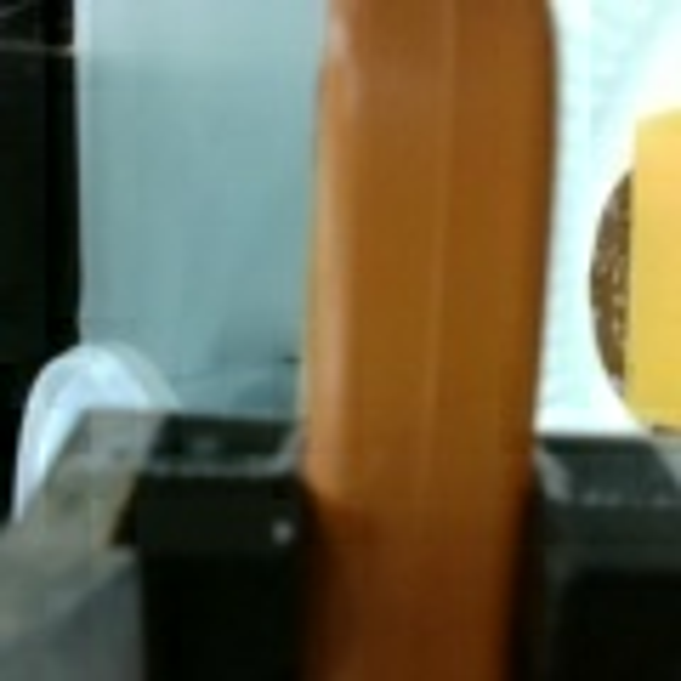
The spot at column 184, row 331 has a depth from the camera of 17.7 inches.
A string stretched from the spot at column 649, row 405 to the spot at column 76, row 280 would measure 24.4 inches.
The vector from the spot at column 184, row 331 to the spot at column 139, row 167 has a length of 4.6 inches.
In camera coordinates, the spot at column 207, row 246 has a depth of 16.8 inches.
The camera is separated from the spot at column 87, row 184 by 22.6 inches.
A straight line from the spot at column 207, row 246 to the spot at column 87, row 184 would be 7.5 inches long.
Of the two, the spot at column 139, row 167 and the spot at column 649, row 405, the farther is the spot at column 139, row 167.
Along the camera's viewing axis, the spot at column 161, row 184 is 18.7 inches out.
